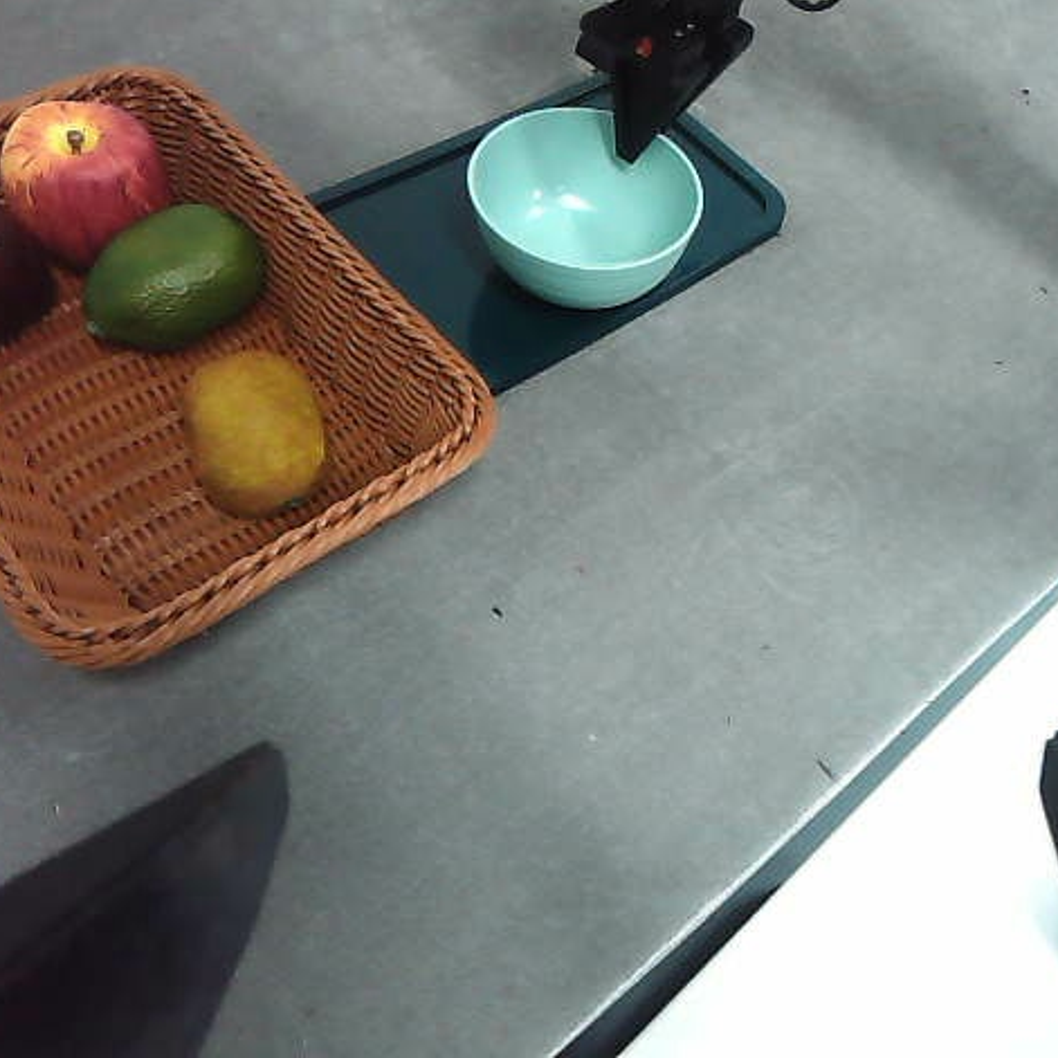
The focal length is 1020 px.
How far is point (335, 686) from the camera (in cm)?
42.3
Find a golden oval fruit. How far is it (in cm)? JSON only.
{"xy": [254, 430], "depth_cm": 41.8}
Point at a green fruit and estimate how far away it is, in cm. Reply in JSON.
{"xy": [171, 275], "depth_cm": 45.2}
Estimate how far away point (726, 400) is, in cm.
53.7
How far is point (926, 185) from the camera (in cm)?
65.8
